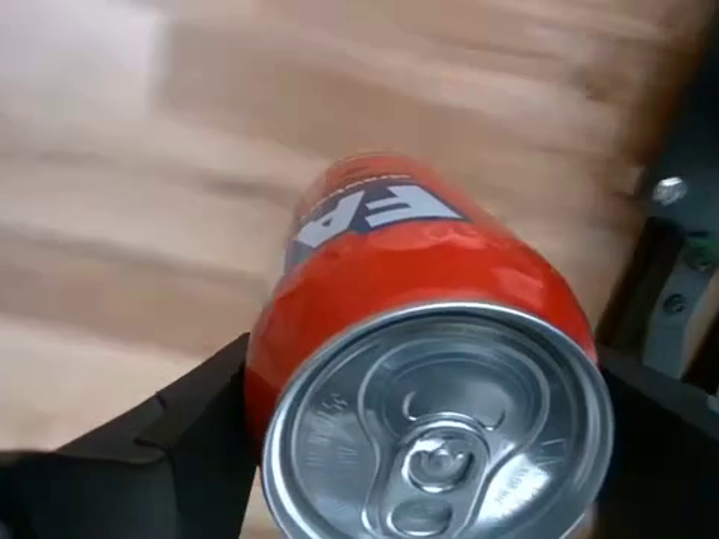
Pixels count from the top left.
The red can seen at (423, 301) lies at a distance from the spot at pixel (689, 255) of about 163 mm.
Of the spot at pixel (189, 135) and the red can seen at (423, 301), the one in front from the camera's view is the red can seen at (423, 301).
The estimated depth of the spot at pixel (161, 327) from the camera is 201 mm.
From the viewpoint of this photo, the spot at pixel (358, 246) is 80 mm away.
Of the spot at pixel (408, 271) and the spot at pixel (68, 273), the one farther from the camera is the spot at pixel (68, 273).
